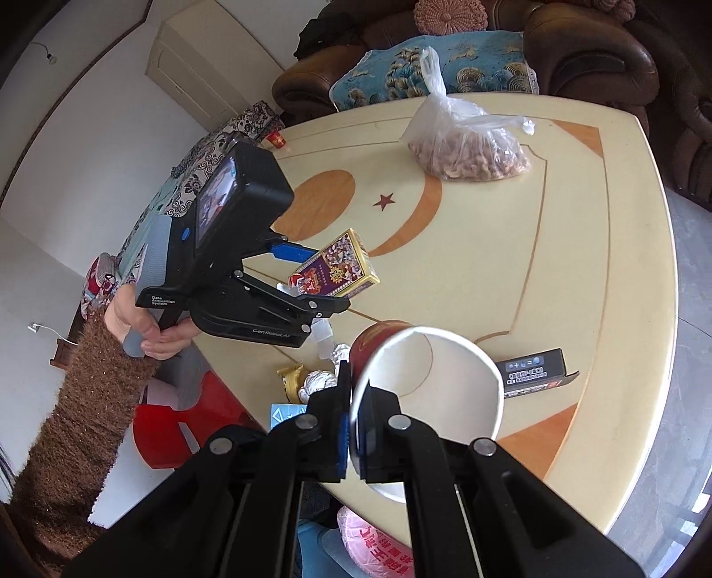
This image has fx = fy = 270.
> Which is nearest the camera out of point [343, 167] and point [353, 248]?
point [353, 248]
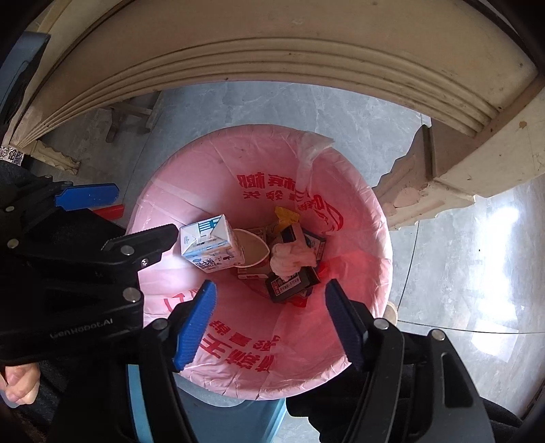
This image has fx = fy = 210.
> Which is nearest the camera out of point [259, 189] and point [176, 150]?
point [259, 189]
